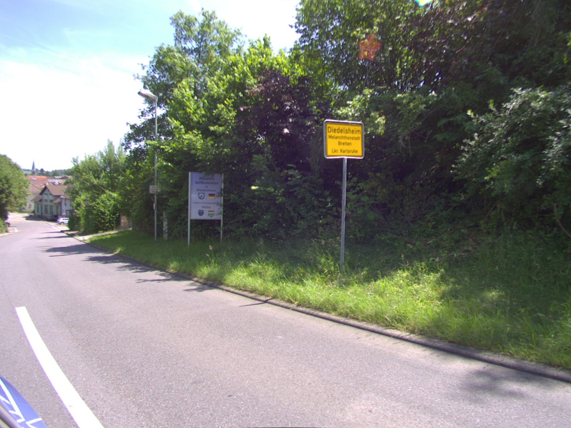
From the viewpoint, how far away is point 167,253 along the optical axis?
37.3 feet

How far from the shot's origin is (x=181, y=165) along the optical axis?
12.6 m

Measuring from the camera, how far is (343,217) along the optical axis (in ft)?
31.0

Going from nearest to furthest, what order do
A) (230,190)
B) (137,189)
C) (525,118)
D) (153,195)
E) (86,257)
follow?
(525,118), (230,190), (86,257), (153,195), (137,189)

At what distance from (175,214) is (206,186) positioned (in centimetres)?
271

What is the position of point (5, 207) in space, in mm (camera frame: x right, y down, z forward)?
(-48389, -1112, 61679)

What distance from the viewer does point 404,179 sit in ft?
30.6

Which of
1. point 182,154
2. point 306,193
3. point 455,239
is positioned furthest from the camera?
point 182,154

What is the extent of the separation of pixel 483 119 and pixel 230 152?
666 cm

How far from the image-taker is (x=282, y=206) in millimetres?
9494

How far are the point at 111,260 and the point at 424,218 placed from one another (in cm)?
1027

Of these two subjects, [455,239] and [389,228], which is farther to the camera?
[389,228]

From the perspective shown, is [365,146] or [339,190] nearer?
[365,146]

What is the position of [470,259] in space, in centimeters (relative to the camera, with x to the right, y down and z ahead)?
(318, 75, 611)

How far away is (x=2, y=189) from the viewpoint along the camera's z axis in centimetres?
6071

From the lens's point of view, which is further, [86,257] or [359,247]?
[86,257]

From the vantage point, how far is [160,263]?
10368 mm

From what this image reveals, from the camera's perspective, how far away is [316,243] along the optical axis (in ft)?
27.8

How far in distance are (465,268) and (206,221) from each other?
30.3ft

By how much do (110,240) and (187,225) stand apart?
802 cm

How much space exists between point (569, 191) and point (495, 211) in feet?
4.67

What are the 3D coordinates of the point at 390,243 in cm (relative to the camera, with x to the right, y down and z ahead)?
(224, 61, 756)

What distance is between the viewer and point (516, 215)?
6.46 meters
